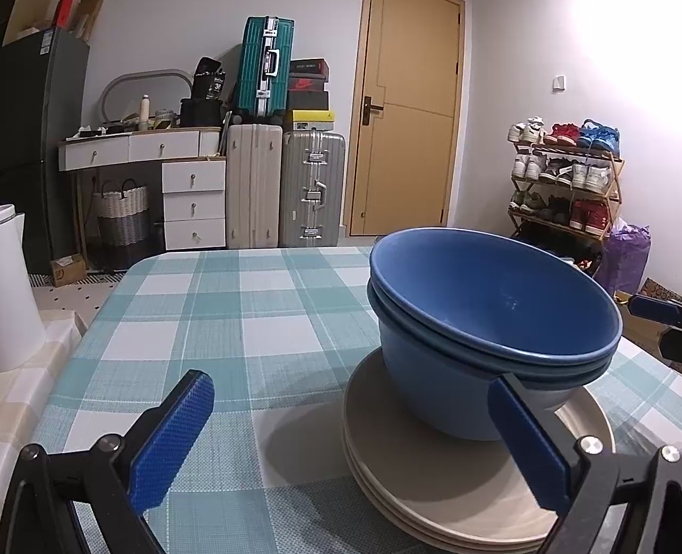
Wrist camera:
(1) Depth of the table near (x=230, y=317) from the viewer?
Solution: 44 centimeters
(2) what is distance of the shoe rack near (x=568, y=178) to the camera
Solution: 172 centimeters
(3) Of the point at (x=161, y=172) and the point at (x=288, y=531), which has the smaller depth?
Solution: the point at (x=288, y=531)
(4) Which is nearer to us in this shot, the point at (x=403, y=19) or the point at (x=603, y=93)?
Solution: the point at (x=603, y=93)
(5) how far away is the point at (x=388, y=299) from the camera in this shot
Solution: 17 centimeters
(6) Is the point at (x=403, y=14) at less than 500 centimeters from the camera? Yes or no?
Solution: yes
